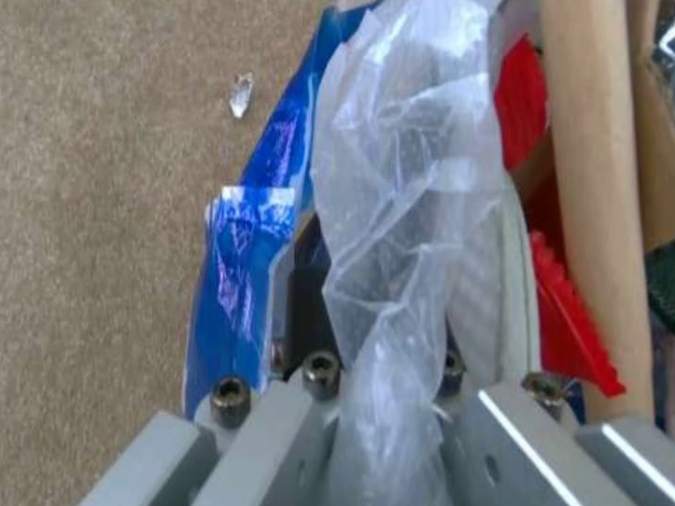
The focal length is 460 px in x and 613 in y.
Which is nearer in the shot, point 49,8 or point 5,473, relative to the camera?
point 5,473

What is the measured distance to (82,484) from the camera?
1.008 feet

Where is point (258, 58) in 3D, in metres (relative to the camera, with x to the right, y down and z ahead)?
(-0.077, -0.142, 0.444)

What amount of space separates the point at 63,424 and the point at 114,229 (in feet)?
0.39

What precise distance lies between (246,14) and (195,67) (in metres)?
0.07

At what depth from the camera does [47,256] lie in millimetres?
342

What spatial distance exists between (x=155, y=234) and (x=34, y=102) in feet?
0.45

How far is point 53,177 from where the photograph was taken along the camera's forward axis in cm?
36.0

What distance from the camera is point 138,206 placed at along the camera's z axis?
1.222ft

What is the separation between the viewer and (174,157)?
39.2cm

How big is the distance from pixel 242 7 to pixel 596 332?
1.399 ft

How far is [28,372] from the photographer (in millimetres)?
316

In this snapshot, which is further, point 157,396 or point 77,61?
point 77,61

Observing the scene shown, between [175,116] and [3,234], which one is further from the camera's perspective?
[175,116]

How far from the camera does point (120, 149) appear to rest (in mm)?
382

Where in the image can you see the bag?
(399,231)

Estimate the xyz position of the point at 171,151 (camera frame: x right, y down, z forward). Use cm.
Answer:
(-14.5, -6.7, 39.3)

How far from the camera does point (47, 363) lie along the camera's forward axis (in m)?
0.32
